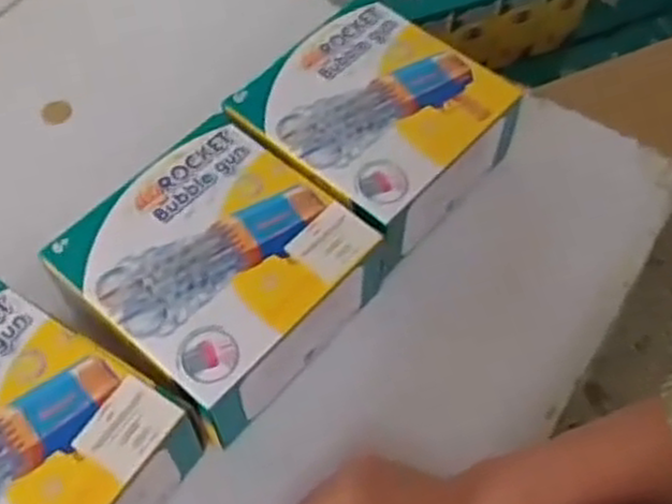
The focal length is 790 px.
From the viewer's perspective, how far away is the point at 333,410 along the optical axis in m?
0.588

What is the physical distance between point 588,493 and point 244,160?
30.6 centimetres

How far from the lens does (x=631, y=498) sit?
0.432 m

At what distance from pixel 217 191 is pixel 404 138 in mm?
136

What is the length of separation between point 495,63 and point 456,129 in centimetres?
68.8

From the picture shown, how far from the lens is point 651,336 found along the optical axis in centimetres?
133.2

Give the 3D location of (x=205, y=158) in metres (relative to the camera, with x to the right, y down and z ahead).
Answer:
(-0.091, -0.066, 0.552)

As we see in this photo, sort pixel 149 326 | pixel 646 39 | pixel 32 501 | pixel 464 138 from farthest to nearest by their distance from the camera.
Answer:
pixel 646 39 > pixel 464 138 > pixel 149 326 > pixel 32 501

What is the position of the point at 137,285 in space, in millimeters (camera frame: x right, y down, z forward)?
(-125, 21, 499)

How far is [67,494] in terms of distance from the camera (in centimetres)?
43.5

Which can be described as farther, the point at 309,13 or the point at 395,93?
the point at 309,13

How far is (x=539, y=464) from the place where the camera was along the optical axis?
463 mm

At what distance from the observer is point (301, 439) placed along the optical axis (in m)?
0.581

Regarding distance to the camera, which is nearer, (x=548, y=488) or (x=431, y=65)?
(x=548, y=488)

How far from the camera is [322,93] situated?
22.82 inches

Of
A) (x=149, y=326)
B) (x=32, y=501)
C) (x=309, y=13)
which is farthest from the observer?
(x=309, y=13)

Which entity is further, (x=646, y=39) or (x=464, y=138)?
(x=646, y=39)

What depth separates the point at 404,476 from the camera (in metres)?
0.479

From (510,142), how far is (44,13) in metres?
0.449

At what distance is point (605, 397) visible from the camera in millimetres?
1288

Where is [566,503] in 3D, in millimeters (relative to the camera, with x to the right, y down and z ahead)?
(130, 143, 446)

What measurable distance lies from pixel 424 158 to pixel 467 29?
658mm

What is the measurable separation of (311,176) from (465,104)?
12.9 cm
